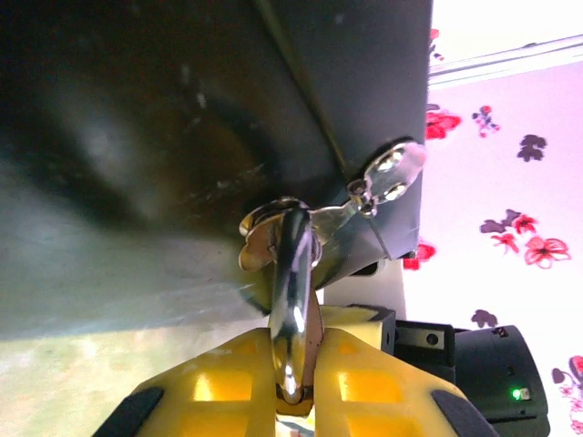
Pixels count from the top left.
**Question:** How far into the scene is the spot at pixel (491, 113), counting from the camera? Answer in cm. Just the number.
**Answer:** 71.4

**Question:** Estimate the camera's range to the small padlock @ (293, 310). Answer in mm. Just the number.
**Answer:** 68

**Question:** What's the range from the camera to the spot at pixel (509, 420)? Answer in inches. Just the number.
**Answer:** 8.8

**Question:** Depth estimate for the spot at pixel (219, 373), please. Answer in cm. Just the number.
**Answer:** 7.1

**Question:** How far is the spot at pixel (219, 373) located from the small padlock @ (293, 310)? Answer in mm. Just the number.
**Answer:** 21

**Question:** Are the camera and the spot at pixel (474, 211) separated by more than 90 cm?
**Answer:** No.

